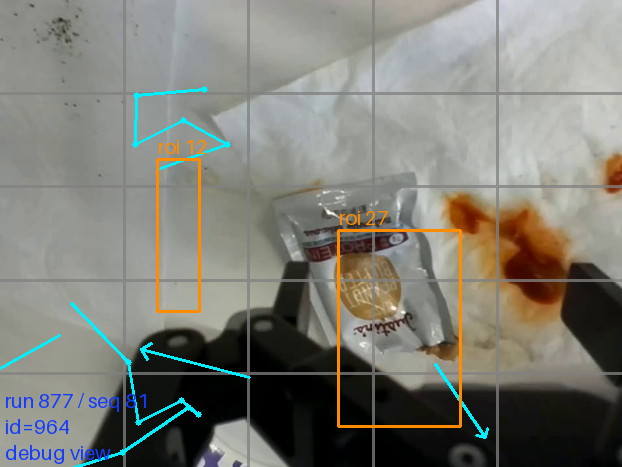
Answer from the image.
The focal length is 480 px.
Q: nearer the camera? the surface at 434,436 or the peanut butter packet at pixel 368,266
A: surface at 434,436
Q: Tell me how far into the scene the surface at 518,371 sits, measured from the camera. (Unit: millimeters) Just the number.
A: 250
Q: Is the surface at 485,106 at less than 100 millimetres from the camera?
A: nope
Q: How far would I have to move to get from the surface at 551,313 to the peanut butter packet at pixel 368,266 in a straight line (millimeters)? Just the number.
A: 93
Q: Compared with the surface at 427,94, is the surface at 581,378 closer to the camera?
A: nope
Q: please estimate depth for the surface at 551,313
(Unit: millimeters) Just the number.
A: 226
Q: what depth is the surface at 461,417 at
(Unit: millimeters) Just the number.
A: 86
